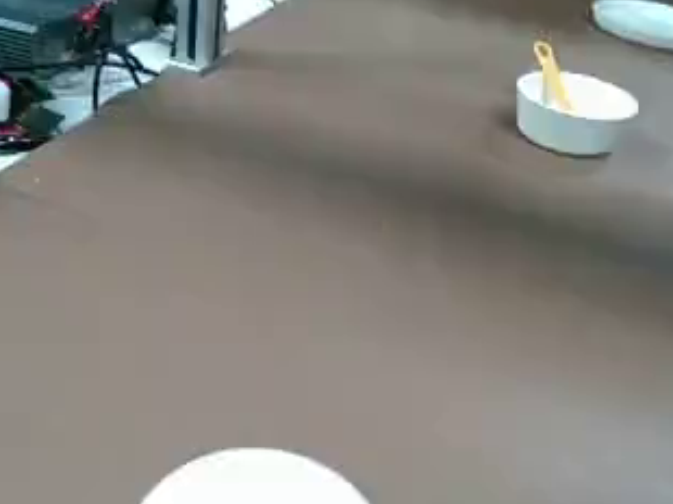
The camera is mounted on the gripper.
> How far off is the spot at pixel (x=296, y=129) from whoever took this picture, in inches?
Roughly 31.9 inches.
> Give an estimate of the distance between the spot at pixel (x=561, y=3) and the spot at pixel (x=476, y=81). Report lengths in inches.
It comes to 16.3 inches.
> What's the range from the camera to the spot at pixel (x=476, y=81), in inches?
About 38.4 inches.
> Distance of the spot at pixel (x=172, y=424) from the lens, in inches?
18.1 inches from the camera.
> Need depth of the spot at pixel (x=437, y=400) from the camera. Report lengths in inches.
It's 19.9 inches away.
